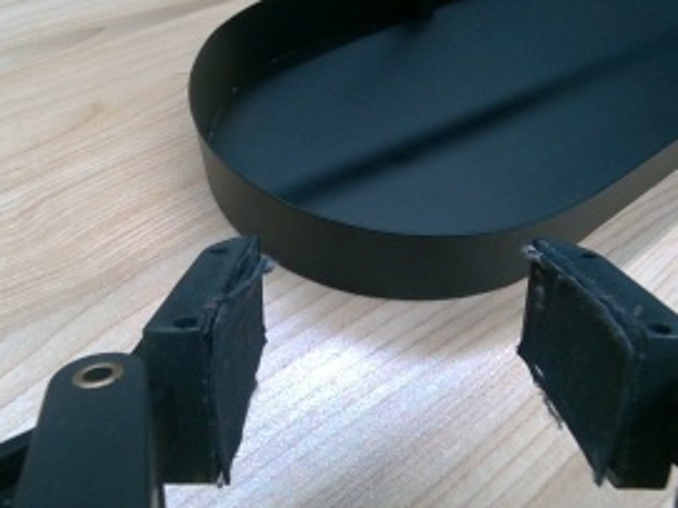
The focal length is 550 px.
Need depth of the spot at pixel column 629, row 336 from the camera. Answer: Close to 71 mm.
Of the spot at pixel column 6, row 71 and the spot at pixel column 419, row 226, is the latter farther from the camera? Write 1 for yes and 0 for no. Answer: 0
distance from the spot at pixel column 6, row 71 to the spot at pixel column 629, row 336? Answer: I get 269 mm.
Report the depth value at the spot at pixel column 191, row 143. Answer: About 211 mm.
